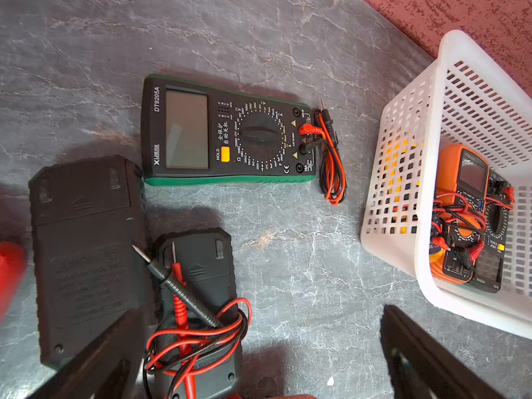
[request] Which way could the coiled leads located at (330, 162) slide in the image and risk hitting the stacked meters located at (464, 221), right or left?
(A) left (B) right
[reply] (B)
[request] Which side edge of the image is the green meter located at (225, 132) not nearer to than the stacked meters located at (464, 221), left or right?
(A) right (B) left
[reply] (A)
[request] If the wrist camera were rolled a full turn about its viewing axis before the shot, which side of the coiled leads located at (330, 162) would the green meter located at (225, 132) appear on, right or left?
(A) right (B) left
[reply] (B)
